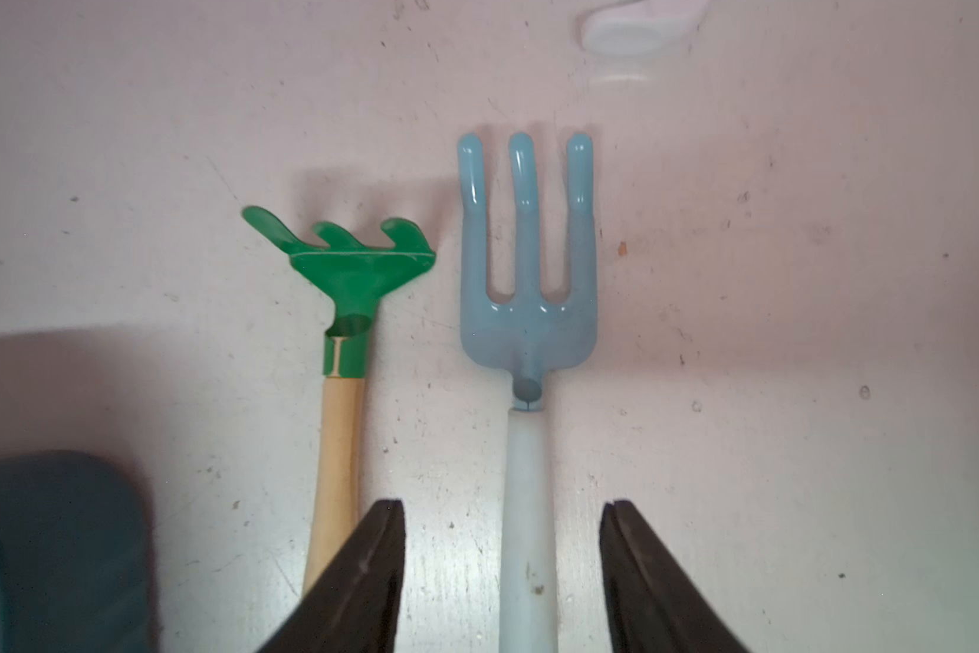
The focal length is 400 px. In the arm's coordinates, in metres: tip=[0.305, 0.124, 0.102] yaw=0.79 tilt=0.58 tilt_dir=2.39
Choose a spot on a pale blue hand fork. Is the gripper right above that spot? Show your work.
Pale blue hand fork: at (526, 337)
Going straight down, the gripper lands at: (519, 445)
Error right in the picture ≈ 0.004 m
Error up in the picture ≈ 0.045 m
Picture right, in the arm's axes = (cos(yaw), sin(yaw)) = (cos(0.79), sin(0.79)) = (0.704, 0.710)
Picture up, in the arm's axes = (-sin(yaw), cos(yaw)) = (-0.710, 0.704)
Move = error right * picture right + error up * picture up = 0.004 * (0.704, 0.710) + 0.045 * (-0.710, 0.704) = (-0.029, 0.035) m
Target = tip + move = (0.305, 0.124) + (-0.029, 0.035) = (0.276, 0.159) m
Length of the move = sqrt((-0.029)^2 + 0.035^2) = 0.045 m
Lined up (within 0.02 m)? 0.045 >= 0.02, so no
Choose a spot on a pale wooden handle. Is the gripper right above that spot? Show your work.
Pale wooden handle: at (342, 400)
Going straight down, the gripper lands at: (519, 445)
Error right in the picture ≈ -0.076 m
Error up in the picture ≈ 0.018 m
Picture right, in the arm's axes = (cos(yaw), sin(yaw)) = (cos(0.79), sin(0.79)) = (0.704, 0.710)
Picture up, in the arm's axes = (-sin(yaw), cos(yaw)) = (-0.710, 0.704)
Move = error right * picture right + error up * picture up = -0.076 * (0.704, 0.710) + 0.018 * (-0.710, 0.704) = (-0.066, -0.041) m
Target = tip + move = (0.305, 0.124) + (-0.066, -0.041) = (0.239, 0.083) m
Length of the move = sqrt((-0.066)^2 + (-0.041)^2) = 0.078 m
Lined up (within 0.02 m)? 0.078 >= 0.02, so no
